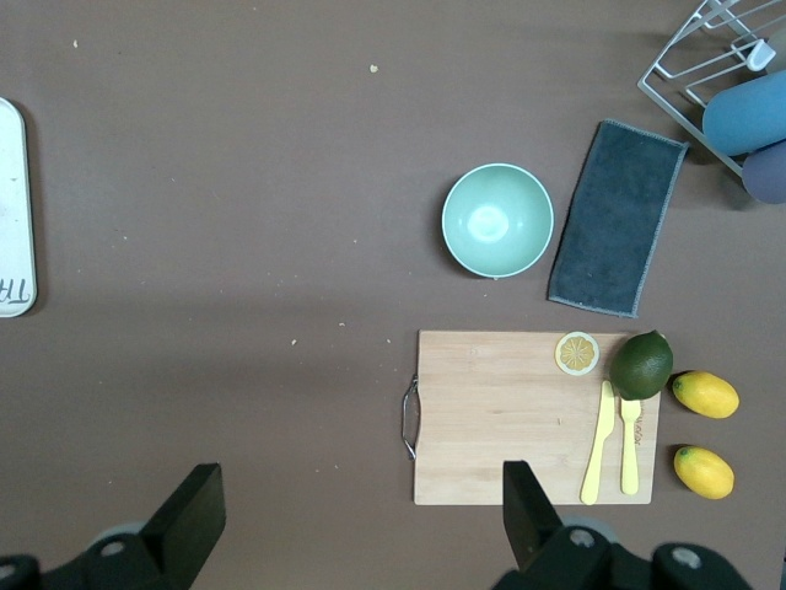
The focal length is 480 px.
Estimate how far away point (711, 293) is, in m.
0.635
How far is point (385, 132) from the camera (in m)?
0.594
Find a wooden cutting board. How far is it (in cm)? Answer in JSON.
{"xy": [498, 400], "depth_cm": 62.4}
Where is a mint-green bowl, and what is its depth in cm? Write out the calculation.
Position in the image: (498, 214)
Edge pixels: (498, 164), (498, 277)
Size in pixels = 277 - 164 = 113 px
True size ≈ 13.5 cm
Depth = focal length * true size / size in pixels = 480 * 13.5 / 113 = 57.3 cm
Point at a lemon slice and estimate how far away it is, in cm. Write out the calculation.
Position in the image: (577, 353)
Edge pixels: (555, 354), (598, 354)
Size in pixels = 598 - 555 = 43 px
True size ≈ 5.8 cm
Depth = focal length * true size / size in pixels = 480 * 5.8 / 43 = 64.7 cm
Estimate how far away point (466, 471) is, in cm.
63.2
